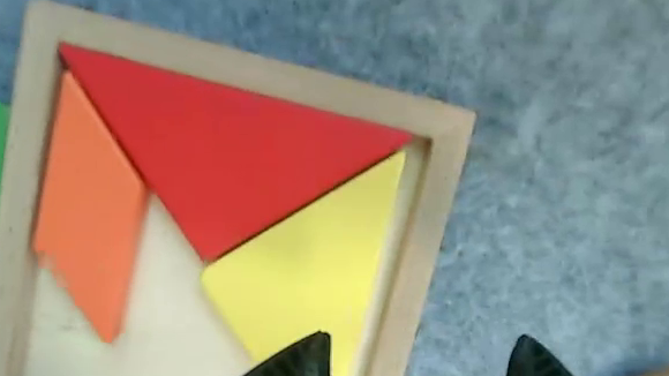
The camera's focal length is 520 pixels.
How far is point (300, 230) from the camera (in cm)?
14.6
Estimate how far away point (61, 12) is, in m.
0.136
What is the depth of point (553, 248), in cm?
15.7
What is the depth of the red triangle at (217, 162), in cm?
14.3
